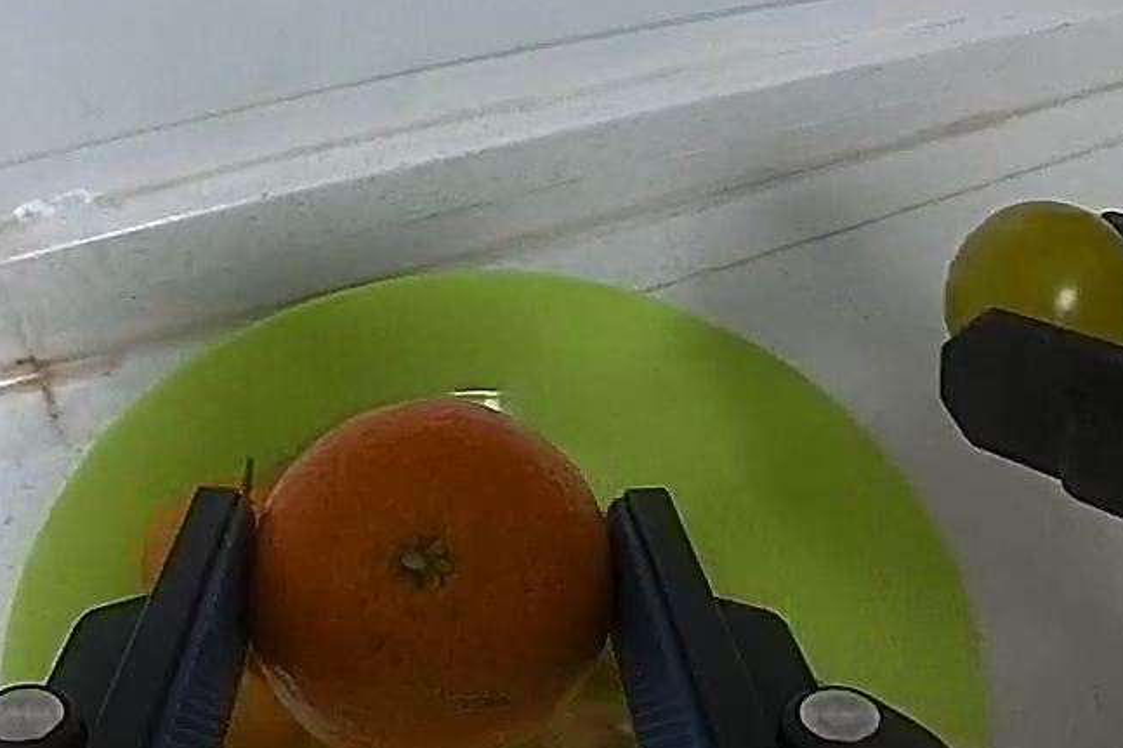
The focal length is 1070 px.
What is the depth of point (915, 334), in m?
0.302
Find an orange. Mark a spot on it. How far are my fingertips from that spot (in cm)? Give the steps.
Where the fingertips would meet: pixel (427, 522), depth ≈ 13.1 cm
Orange: pixel (426, 582), depth ≈ 9.4 cm
Ahead = object depth - fingertip depth = 9.4 - 13.1 = -3.7 cm
Right of the fingertips ≈ 0.0 cm
Down from the fingertips ≈ -0.4 cm
Total distance = √(ahead² + right² + down²) = √((-3.7)² + 0.0² + (-0.4)²) = 3.7 cm
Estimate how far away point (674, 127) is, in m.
0.315
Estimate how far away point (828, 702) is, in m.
0.076
